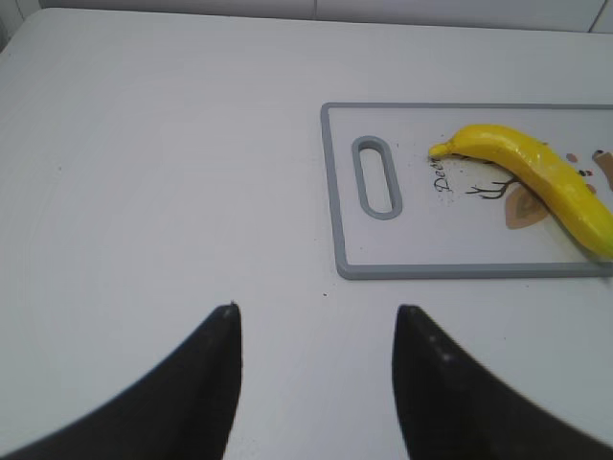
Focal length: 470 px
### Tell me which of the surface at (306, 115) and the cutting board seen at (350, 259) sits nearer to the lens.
cutting board seen at (350, 259)

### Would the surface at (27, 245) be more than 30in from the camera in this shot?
Nope

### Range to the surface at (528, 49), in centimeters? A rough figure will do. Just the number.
63

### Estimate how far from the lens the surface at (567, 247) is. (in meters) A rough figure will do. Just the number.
0.42

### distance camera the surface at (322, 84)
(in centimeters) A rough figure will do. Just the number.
56

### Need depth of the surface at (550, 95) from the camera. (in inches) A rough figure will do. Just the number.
22

